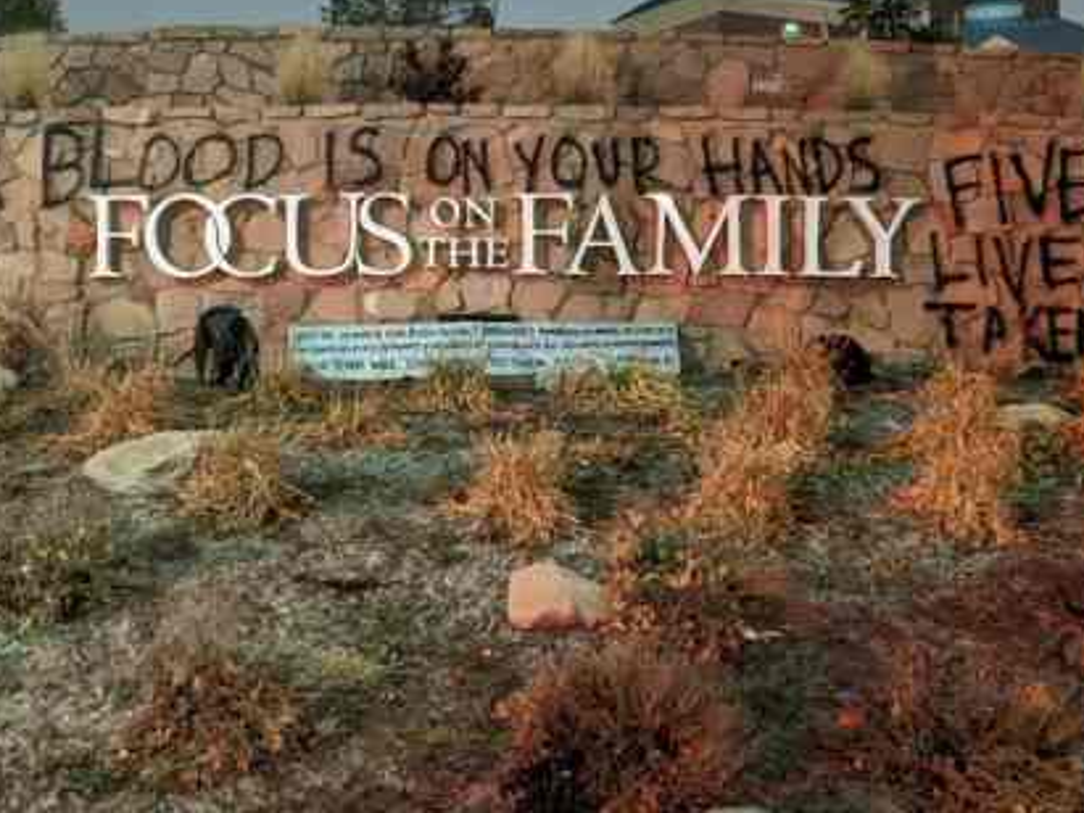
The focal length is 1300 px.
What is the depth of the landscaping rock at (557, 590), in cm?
487.9
